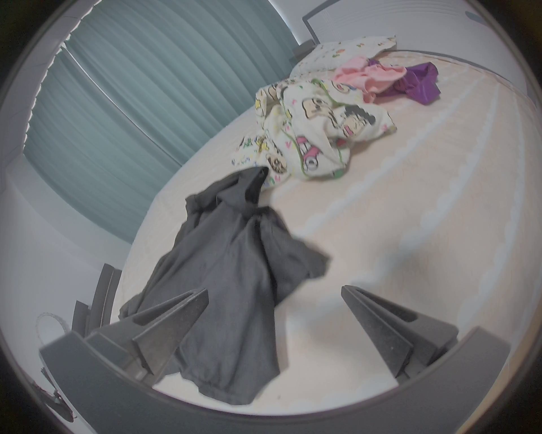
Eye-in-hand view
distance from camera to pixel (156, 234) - 18 inches
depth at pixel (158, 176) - 54 inches
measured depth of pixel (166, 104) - 37 inches
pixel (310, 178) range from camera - 8 inches
